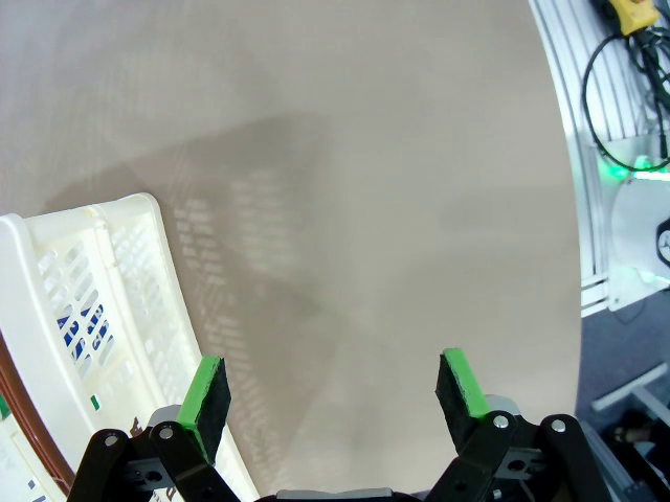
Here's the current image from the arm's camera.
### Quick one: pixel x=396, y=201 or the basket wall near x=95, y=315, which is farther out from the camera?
Pixel x=396, y=201.

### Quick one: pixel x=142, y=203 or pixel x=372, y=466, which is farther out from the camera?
Pixel x=372, y=466.

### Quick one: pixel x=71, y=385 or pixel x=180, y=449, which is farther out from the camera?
Pixel x=71, y=385.

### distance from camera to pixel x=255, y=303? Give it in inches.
12.7 inches.

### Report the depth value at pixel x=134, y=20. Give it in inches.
10.4 inches.

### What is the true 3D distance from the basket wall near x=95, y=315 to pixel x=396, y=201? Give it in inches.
9.3 inches.

